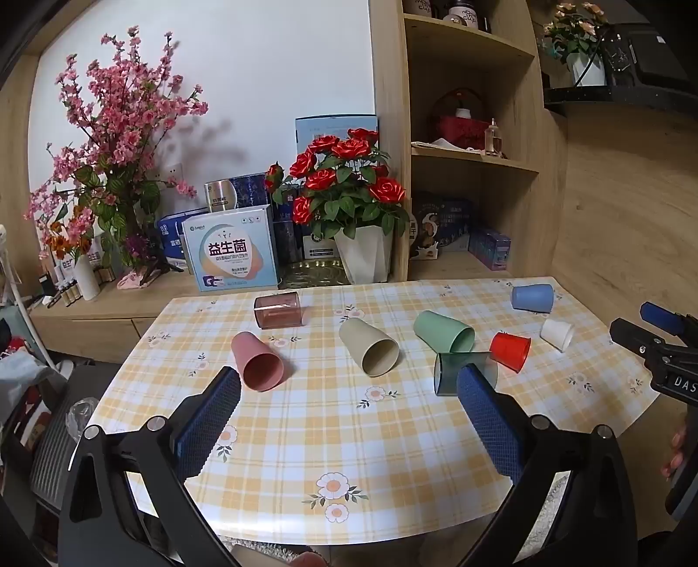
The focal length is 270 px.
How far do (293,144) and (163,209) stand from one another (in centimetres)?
61.8

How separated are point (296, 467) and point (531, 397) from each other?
38.1 centimetres

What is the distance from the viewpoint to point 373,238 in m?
0.657

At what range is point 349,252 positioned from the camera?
0.703 metres

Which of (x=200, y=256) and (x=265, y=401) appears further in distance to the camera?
(x=200, y=256)

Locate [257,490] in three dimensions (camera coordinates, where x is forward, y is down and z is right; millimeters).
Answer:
(251, 249, -111)

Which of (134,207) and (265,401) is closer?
(265,401)

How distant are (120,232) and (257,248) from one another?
25.04 inches

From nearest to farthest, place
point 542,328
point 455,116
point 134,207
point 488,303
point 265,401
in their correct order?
point 265,401
point 542,328
point 488,303
point 455,116
point 134,207

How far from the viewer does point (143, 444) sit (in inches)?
2.08

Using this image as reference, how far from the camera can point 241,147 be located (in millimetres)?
839

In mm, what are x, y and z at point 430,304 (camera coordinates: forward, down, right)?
(624, 34, 200)

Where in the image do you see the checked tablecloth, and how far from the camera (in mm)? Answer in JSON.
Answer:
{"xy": [349, 437], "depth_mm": 328}

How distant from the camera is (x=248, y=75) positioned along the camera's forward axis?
699 mm

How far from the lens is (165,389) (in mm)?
387

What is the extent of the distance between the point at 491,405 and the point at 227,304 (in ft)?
2.235

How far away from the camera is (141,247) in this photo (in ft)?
2.756

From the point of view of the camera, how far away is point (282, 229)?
84.3 centimetres
